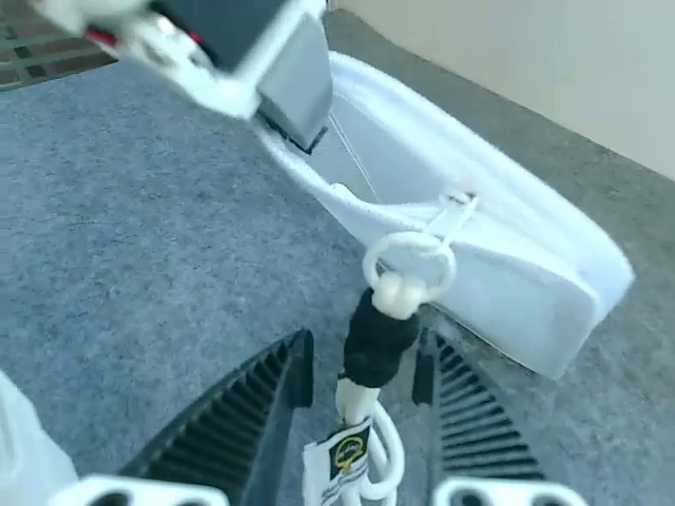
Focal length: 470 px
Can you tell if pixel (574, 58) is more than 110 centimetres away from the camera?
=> nope
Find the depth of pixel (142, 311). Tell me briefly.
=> Pixel (142, 311) appears at a camera distance of 31.3 centimetres.
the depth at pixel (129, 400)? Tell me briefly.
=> The range from the camera to pixel (129, 400) is 26.9 centimetres.
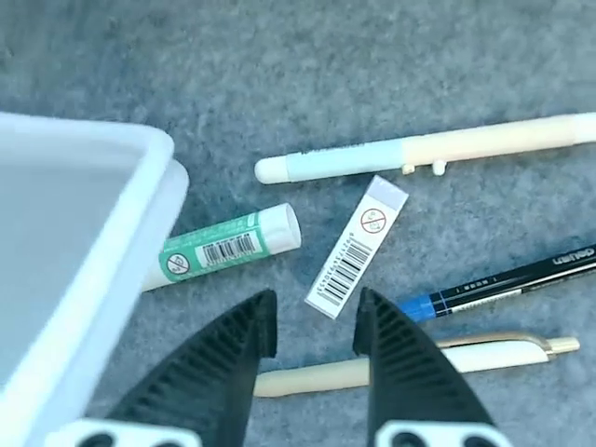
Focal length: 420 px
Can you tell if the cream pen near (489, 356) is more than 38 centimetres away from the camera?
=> nope
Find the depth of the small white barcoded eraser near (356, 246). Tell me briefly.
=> The small white barcoded eraser near (356, 246) appears at a camera distance of 17.0 centimetres.
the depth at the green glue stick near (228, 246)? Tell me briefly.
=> The range from the camera to the green glue stick near (228, 246) is 17.6 centimetres.
